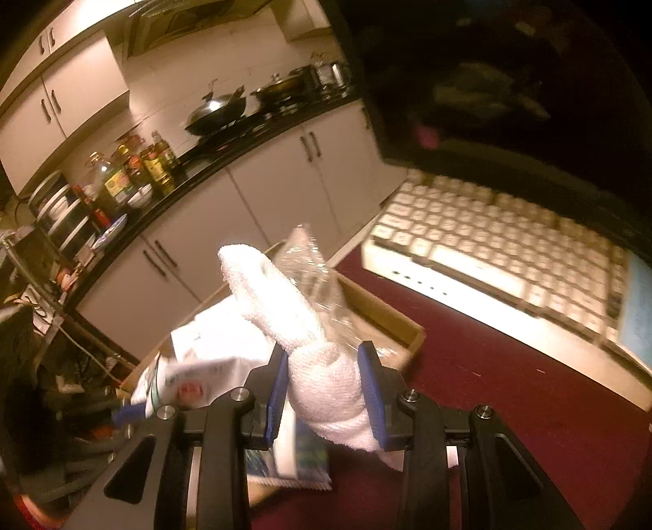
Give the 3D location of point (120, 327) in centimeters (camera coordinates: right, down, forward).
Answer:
(-76.2, 17.3, 70.8)

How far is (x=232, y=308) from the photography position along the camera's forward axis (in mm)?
256

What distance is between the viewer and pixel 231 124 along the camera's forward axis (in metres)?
0.986

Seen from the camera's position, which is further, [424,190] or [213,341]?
[424,190]

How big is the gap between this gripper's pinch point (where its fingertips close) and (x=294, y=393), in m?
0.031

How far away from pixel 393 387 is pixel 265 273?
3.47 inches

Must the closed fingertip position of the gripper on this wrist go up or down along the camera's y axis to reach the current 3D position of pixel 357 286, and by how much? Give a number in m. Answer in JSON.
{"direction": "up", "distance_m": 0.032}

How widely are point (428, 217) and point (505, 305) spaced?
0.127 m

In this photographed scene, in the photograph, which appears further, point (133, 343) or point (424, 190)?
point (133, 343)

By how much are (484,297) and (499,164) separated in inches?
5.90

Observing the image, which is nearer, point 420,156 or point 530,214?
point 530,214

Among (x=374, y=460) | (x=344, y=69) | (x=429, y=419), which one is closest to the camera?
(x=429, y=419)

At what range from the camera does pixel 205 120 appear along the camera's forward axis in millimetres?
829

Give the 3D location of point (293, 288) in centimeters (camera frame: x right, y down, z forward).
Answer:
(-1.6, 0.4, 13.3)

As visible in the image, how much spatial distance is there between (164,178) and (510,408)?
4.178 ft

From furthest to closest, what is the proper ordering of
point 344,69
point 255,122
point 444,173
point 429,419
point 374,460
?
point 344,69 > point 255,122 > point 444,173 > point 374,460 > point 429,419

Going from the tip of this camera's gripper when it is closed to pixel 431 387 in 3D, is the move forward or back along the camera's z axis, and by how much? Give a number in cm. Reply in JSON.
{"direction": "forward", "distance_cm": 4.8}

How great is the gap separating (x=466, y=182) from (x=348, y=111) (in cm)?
107.2

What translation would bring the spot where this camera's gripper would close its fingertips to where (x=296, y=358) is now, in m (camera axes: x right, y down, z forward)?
(-0.013, -0.002, -0.020)

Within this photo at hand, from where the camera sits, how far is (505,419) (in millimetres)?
134

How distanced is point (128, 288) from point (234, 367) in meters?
0.831

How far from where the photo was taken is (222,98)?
2.655ft

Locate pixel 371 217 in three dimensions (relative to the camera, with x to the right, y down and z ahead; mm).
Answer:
(305, -393, 1485)

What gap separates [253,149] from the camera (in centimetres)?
82.6

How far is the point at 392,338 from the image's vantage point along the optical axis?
211mm

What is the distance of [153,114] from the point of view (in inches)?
32.50

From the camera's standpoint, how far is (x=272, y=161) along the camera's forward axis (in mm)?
903
